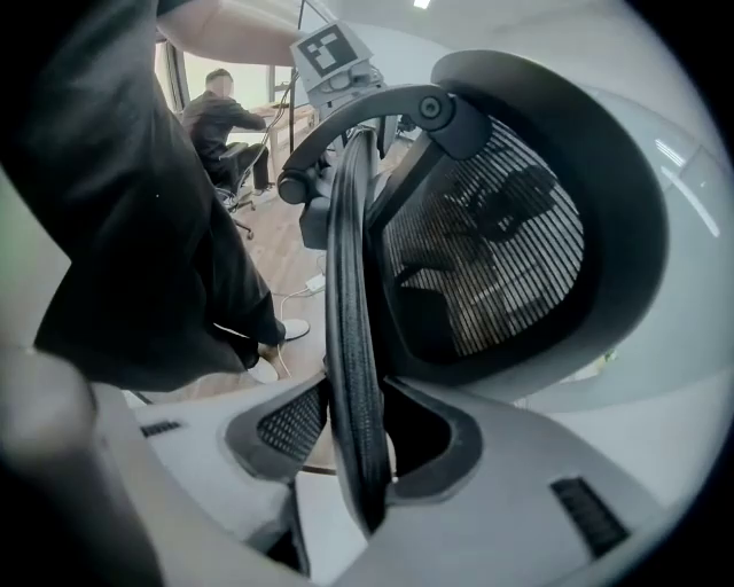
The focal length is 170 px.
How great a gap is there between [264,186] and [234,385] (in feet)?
5.338

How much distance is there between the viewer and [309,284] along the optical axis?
119.1 cm

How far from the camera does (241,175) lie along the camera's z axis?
92.9cm

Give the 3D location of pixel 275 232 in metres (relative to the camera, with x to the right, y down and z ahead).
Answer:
(-0.747, -0.522, 1.364)

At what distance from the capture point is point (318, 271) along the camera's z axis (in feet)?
4.179

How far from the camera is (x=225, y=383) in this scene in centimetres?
82.4

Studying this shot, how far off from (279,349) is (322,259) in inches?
28.68

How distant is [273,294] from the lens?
3.705 ft

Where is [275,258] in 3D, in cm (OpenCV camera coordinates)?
(-67.3, -26.5, 125.5)

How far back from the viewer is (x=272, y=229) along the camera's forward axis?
1.371 meters

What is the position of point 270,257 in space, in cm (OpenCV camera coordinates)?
(-72.1, -27.5, 124.9)

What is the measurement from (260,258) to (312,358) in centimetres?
85.9

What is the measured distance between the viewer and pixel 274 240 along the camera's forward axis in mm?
1327

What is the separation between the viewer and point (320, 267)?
4.240ft

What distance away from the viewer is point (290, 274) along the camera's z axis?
1.220m
